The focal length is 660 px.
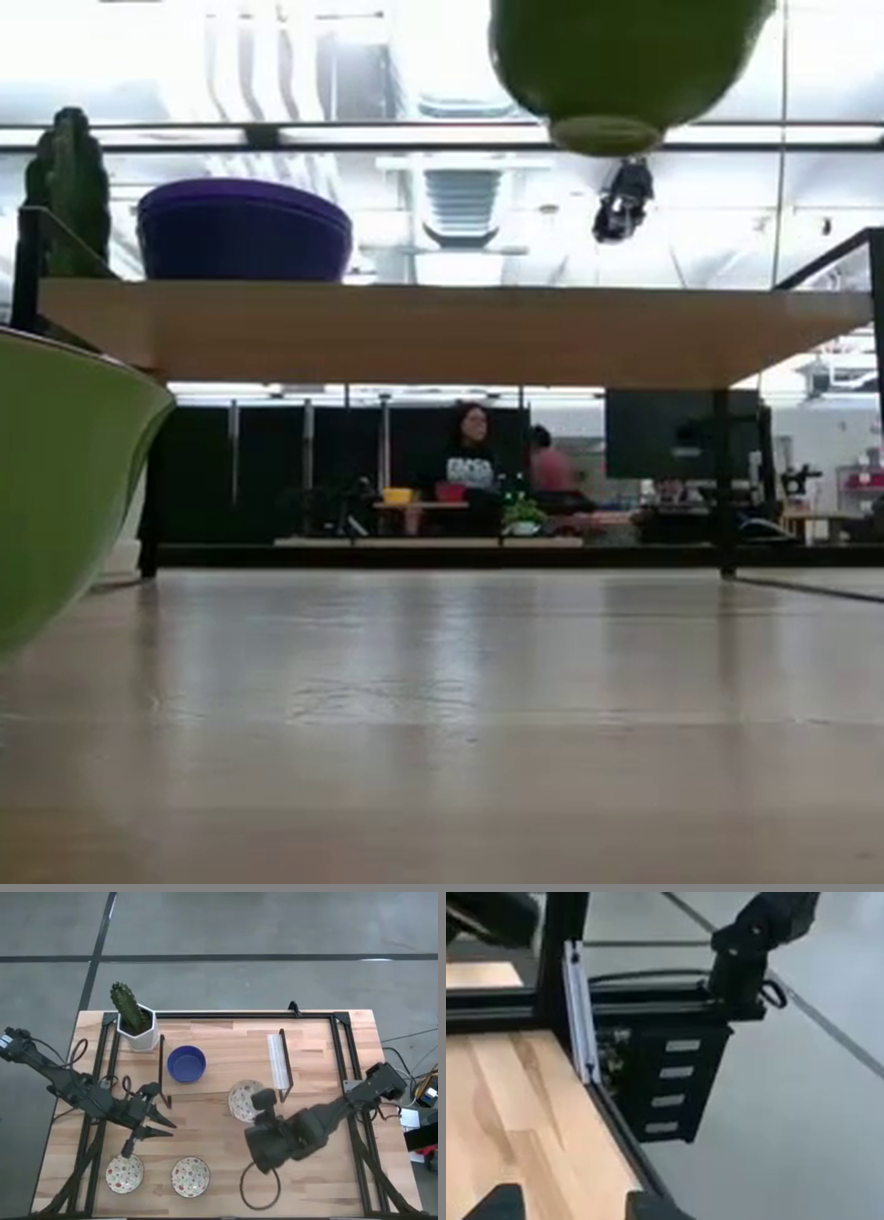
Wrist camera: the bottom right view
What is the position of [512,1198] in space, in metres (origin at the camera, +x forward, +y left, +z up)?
(0.095, 0.023, -0.021)

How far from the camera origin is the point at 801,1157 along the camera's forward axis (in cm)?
205.3

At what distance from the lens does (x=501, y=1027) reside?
716 millimetres

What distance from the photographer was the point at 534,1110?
0.612 metres

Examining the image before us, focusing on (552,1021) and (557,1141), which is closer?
(557,1141)

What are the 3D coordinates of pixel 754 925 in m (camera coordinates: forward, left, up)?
(0.780, -0.093, 0.143)

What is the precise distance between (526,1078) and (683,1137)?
0.317 meters

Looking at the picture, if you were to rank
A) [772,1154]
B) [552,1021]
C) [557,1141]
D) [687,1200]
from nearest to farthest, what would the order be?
[557,1141], [552,1021], [687,1200], [772,1154]

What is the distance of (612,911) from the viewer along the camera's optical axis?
328.0cm

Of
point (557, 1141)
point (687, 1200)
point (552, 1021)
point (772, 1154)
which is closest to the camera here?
point (557, 1141)

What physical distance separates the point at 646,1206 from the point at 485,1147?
48.4 centimetres

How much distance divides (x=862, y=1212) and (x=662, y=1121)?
1204 mm

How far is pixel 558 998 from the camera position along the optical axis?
0.716 m

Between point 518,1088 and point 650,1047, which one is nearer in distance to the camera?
point 518,1088

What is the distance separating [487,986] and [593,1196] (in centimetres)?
33.2

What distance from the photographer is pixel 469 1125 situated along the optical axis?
57.2 cm

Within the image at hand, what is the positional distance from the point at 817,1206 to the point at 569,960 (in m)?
1.398

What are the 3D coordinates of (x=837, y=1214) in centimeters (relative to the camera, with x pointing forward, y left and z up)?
(187.6, -45.1, -43.0)

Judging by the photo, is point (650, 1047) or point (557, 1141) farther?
point (650, 1047)

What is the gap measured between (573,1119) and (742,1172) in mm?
1369

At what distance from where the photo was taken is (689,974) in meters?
0.880

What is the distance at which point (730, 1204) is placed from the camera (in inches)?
71.01

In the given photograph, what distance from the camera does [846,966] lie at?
3.468 meters
